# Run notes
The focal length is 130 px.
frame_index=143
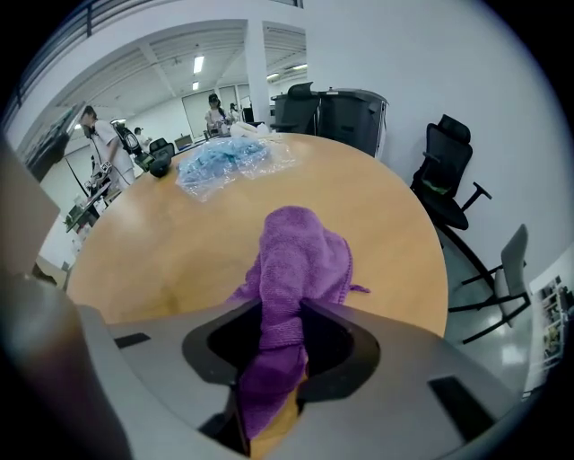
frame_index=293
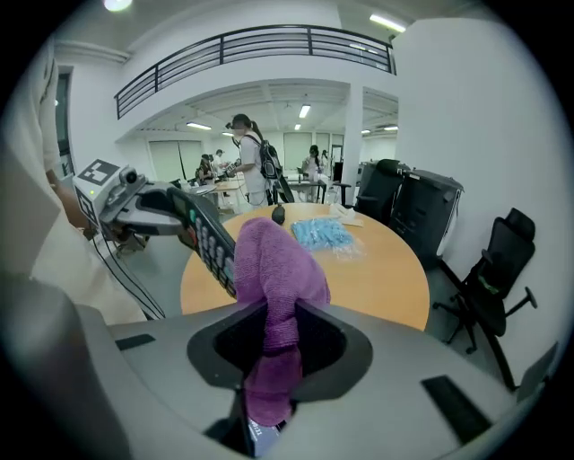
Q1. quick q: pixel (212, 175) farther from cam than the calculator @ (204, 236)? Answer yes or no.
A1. yes

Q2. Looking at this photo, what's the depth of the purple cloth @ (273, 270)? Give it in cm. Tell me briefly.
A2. 10.2cm, roughly.

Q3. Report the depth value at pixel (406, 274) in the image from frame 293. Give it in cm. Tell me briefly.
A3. Roughly 37.5cm from the viewpoint.

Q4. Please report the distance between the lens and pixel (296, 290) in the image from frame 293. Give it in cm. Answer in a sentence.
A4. It's roughly 9.5cm from the lens.

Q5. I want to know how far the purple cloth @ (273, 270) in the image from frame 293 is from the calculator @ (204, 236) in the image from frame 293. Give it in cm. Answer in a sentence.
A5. That's roughly 8.7cm.

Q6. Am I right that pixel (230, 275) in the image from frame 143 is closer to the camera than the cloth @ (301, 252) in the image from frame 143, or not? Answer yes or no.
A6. no

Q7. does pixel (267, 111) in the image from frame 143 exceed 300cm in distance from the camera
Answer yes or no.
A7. no

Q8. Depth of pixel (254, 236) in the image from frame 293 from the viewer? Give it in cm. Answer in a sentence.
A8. I'd say 11.6cm.

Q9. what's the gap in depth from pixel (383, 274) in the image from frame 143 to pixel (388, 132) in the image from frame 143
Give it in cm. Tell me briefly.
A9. Looks like 98.0cm.

